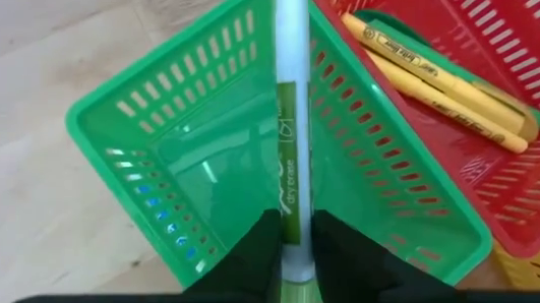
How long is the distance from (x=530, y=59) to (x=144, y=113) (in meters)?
0.212

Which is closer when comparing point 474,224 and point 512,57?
point 474,224

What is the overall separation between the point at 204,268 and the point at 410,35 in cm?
16.9

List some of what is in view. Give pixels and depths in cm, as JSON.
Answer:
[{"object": "green basket", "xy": [240, 171], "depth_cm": 17.9}, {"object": "green-and-white marker", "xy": [290, 141], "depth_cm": 9.6}]

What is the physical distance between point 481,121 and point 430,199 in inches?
2.99

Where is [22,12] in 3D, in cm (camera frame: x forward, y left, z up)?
(17.4, 13.2, 7.4)

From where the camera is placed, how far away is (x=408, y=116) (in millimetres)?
135

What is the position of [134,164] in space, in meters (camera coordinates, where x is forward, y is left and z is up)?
(0.146, 0.061, -0.006)

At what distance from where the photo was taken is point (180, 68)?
13.7 centimetres

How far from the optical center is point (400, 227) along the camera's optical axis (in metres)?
0.175

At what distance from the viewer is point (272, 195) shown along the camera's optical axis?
18.0cm

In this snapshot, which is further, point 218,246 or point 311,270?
point 218,246

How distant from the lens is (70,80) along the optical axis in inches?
6.84

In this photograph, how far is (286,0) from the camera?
95 millimetres

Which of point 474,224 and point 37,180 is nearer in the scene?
point 474,224

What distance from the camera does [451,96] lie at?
0.188m

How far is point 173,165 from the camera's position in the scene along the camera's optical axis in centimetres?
17.4

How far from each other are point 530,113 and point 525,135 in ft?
0.043
